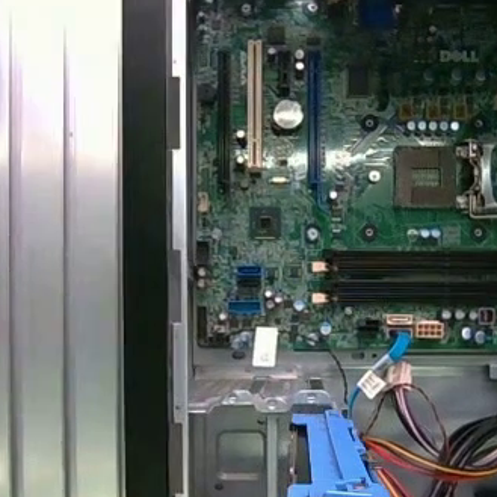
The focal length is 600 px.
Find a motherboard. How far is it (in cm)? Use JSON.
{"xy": [345, 112], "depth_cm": 41.0}
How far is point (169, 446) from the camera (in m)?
0.262
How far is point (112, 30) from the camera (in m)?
0.427
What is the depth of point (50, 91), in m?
0.428
